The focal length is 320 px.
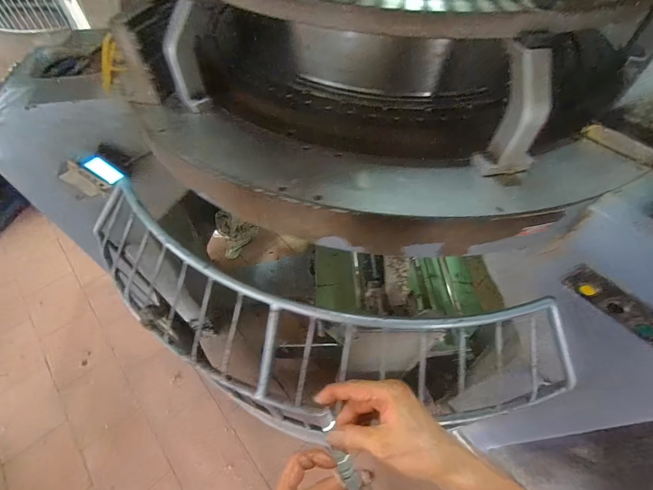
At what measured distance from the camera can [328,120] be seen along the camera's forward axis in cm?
55.5

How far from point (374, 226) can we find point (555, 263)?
1.293ft

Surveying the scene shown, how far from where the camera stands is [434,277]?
140.9 centimetres

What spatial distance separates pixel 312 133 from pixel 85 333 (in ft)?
5.398

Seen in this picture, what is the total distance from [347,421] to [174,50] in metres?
0.603

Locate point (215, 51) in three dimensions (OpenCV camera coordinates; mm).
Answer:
(-195, -340, 566)

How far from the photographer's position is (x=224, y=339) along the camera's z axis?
1397mm

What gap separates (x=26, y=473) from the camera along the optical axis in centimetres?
125.9

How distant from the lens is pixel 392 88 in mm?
645

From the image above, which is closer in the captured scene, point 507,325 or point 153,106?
point 153,106

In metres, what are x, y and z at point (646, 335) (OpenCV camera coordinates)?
(0.536, 0.152, 0.538)

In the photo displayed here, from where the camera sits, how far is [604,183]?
0.572 meters

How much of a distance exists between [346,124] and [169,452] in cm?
143.0

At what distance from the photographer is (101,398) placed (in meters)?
1.444

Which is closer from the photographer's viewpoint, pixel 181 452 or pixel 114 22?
pixel 114 22

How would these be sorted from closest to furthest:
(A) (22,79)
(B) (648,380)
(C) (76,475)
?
(B) (648,380) < (A) (22,79) < (C) (76,475)

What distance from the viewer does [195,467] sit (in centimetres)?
126.6

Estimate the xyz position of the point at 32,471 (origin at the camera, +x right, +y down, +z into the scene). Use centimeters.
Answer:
(-116.1, 89.3, 126.5)

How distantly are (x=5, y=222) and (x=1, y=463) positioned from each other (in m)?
1.458

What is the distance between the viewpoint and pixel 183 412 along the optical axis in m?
1.351

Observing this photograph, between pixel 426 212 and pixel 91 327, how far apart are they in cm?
175.7

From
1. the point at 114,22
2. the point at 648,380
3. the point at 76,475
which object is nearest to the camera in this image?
the point at 114,22

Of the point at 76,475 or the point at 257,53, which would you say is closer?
the point at 257,53
